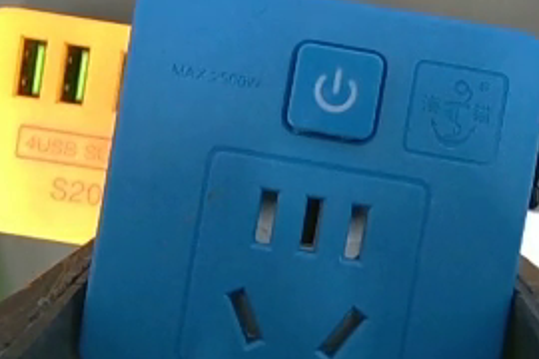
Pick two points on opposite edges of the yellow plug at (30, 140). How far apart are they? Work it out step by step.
Actual span ≈ 4.9 cm
Edge pixels: (15, 234), (51, 14)
Span in pixels = √((51 - 15)² + (234 - 14)²) = 223 px
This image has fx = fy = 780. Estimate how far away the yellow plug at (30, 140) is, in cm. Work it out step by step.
Depth = focal length · actual span / span in pixels = 780 · 4.9 / 223 = 17.1 cm
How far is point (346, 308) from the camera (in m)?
0.108
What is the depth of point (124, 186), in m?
0.107
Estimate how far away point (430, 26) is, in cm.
10.6
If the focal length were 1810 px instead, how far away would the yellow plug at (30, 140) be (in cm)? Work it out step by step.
Depth = focal length · actual span / span in pixels = 1810 · 4.9 / 223 = 39.8 cm
